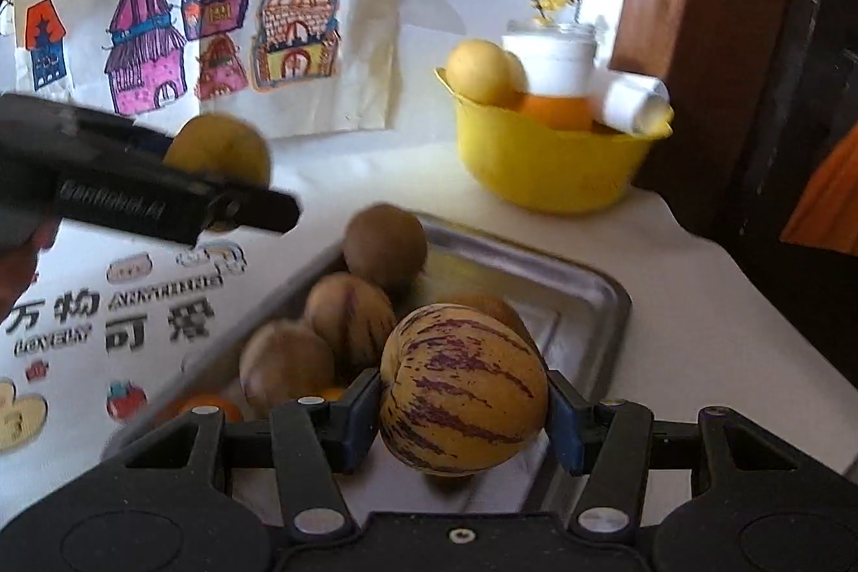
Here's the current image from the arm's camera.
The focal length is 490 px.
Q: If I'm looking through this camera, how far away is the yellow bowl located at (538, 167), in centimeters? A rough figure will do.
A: 37cm.
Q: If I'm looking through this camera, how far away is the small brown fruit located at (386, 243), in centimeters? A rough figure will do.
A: 30cm.
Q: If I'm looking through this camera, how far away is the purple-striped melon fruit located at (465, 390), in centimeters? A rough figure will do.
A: 11cm.
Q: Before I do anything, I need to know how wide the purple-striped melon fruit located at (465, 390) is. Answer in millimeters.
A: 42mm.
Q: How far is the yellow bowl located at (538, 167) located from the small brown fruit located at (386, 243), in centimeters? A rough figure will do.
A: 14cm.
